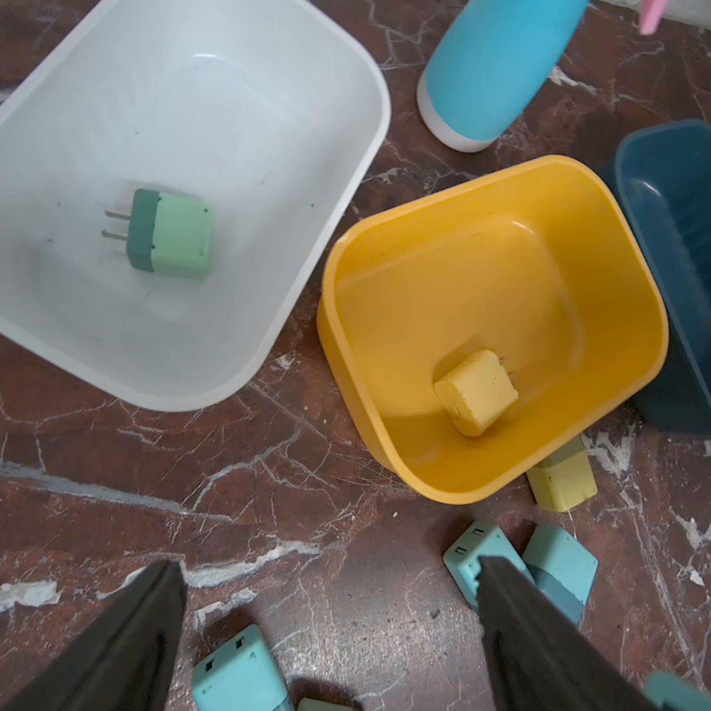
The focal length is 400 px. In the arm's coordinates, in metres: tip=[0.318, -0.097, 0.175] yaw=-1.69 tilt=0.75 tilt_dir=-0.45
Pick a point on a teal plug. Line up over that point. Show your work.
Teal plug: at (166, 240)
Where the gripper would land: (253, 503)
Gap right in the image ~ -0.059 m
Gap up in the image ~ 0.142 m
Image right, in the arm's axes = (cos(yaw), sin(yaw)) = (cos(-1.69), sin(-1.69)) = (-0.119, -0.993)
Image up, in the arm's axes = (-sin(yaw), cos(yaw)) = (0.993, -0.119)
Move = gap right * image right + gap up * image up = -0.059 * (-0.119, -0.993) + 0.142 * (0.993, -0.119) = (0.148, 0.042) m
New position = tip + move = (0.318, -0.097) + (0.148, 0.042) = (0.466, -0.055) m
Length of the move = sqrt(0.148**2 + 0.042**2) = 0.154 m
Lined up already (within 0.02 m)? 0.154 >= 0.02, so no
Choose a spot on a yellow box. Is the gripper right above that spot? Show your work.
Yellow box: at (561, 480)
Where the gripper would land: (253, 503)
Gap right in the image ~ 0.215 m
Gap up in the image ~ 0.009 m
Image right, in the arm's axes = (cos(yaw), sin(yaw)) = (cos(-1.69), sin(-1.69)) = (-0.119, -0.993)
Image up, in the arm's axes = (-sin(yaw), cos(yaw)) = (0.993, -0.119)
Move = gap right * image right + gap up * image up = 0.215 * (-0.119, -0.993) + 0.009 * (0.993, -0.119) = (-0.017, -0.215) m
New position = tip + move = (0.318, -0.097) + (-0.017, -0.215) = (0.301, -0.312) m
Length of the move = sqrt((-0.017)**2 + (-0.215)**2) = 0.216 m
Lined up (within 0.02 m)? 0.216 >= 0.02, so no
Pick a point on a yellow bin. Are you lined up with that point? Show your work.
Yellow bin: at (506, 265)
Where the gripper would land: (253, 503)
Gap right in the image ~ 0.202 m
Gap up in the image ~ 0.170 m
Image right, in the arm's axes = (cos(yaw), sin(yaw)) = (cos(-1.69), sin(-1.69)) = (-0.119, -0.993)
Image up, in the arm's axes = (-sin(yaw), cos(yaw)) = (0.993, -0.119)
Move = gap right * image right + gap up * image up = 0.202 * (-0.119, -0.993) + 0.170 * (0.993, -0.119) = (0.145, -0.221) m
New position = tip + move = (0.318, -0.097) + (0.145, -0.221) = (0.463, -0.318) m
Length of the move = sqrt(0.145**2 + (-0.221)**2) = 0.264 m
Lined up (within 0.02 m)? 0.264 >= 0.02, so no
